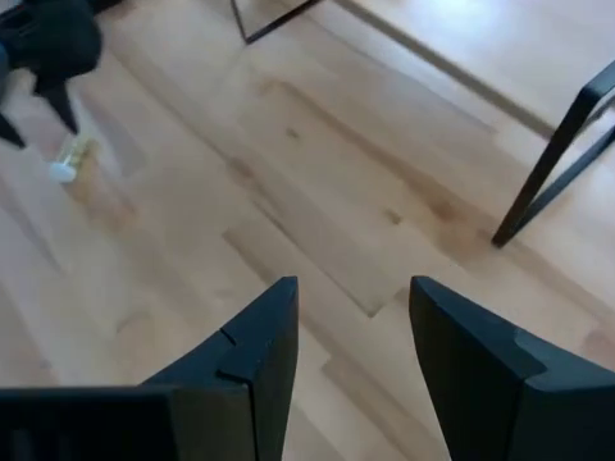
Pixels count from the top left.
range to pixel (40,242) = 417 mm
line length pixel (377,241) to pixel (40,242) = 327 mm
pixel (569,278) depth value = 337 mm
pixel (72,76) distance to camera = 348 mm
pixel (167,129) camera distance = 468 mm
measured depth of pixel (233,40) = 528 mm
